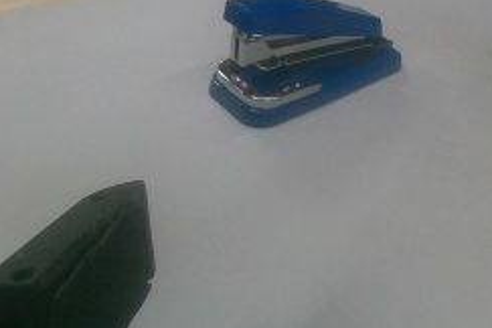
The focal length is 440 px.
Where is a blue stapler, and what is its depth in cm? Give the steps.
Pixel: (314, 51)
Edge pixels: (213, 78), (368, 13)
Size in pixels = sqrt((368 - 213)^2 + (78 - 13)^2) = 168 px
True size: about 10.7 cm
Depth = focal length * true size / size in pixels = 440 * 10.7 / 168 = 28.0 cm
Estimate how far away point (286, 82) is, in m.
0.259
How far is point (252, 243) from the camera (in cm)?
19.0
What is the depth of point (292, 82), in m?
0.260
